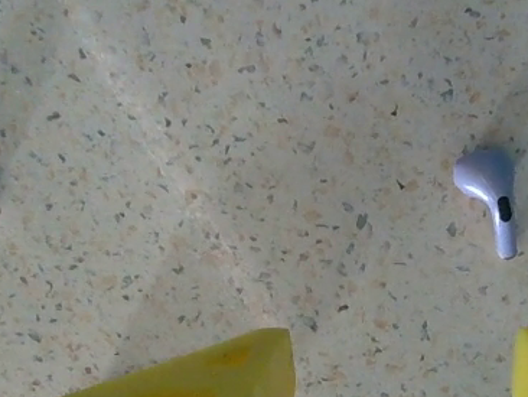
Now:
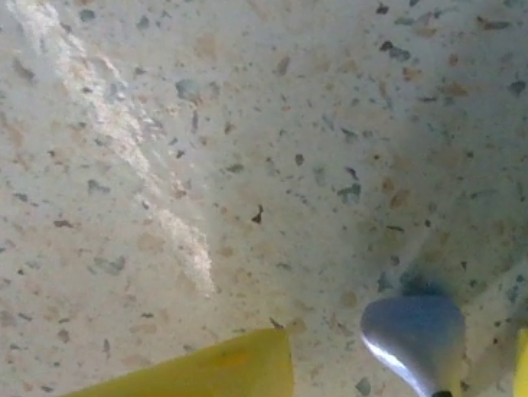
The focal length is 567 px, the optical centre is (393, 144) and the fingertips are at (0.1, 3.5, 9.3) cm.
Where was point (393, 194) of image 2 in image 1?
[471, 94]
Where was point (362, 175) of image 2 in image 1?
[454, 83]
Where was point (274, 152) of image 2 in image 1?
[407, 71]
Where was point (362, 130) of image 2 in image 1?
[455, 57]
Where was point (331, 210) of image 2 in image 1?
[436, 105]
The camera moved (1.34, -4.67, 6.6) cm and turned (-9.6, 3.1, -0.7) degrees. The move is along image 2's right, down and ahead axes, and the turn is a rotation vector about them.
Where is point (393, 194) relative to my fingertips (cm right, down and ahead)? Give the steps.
Same point in image 1: (471, 94)
Lens distortion: small
Without the rotation = (471, 94) rotated by (9.6, -3.1, 0.7) degrees = (443, -3)
Parallax in y = -3 - 194 = -197 px
Pixels from centre = -3 - 144 = -147 px
Depth = (focal length * move down - pixels from centre * move ahead) / parallax = (567 * (-4.67) - (-147) * 6.6) / (-197) = (-2647.89 - (-970.2)) / (-197) = -1677.69 / (-197) = 8.5 cm
Right of the camera = (x - centre x) * depth / focal length = (393 - 393) * 8.5 / 567 = 0.0 cm
Down from the camera = (y - centre y) * depth / focal length = (194 - 144) * 8.5 / 567 = 0.7 cm
Offset = (right, down, depth) - fingertips = (0.0, 0.7, 8.5) - (0.1, 3.5, 9.3) = (-0.1, -2.8, -0.8) cm
Between the fingers? no
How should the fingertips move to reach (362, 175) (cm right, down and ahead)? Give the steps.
Same point in image 1: (454, 83)
Lens distortion: small
Without the rotation = (454, 83) rotated by (9.6, -3.1, 0.7) degrees = (426, -15)
Parallax in y = -15 - 175 = -190 px
Pixels from centre = -15 - 144 = -159 px
Depth = (focal length * move down - pixels from centre * move ahead) / parallax = (567 * (-4.67) - (-159) * 6.6) / (-190) = (-2647.89 - (-1049.4)) / (-190) = -1598.49 / (-190) = 8.4 cm
Right of the camera = (x - centre x) * depth / focal length = (362 - 393) * 8.4 / 567 = -0.5 cm
Down from the camera = (y - centre y) * depth / focal length = (175 - 144) * 8.4 / 567 = 0.5 cm
Offset = (right, down, depth) - fingertips = (-0.5, 0.5, 8.4) - (0.1, 3.5, 9.3) = (-0.6, -3.0, -0.9) cm
Between the fingers? no
